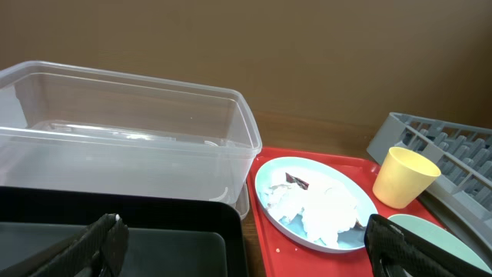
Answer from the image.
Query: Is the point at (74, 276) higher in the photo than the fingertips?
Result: no
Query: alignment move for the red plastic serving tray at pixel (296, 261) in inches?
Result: 2.3 in right and 7.1 in down
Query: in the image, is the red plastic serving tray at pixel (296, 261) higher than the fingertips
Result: no
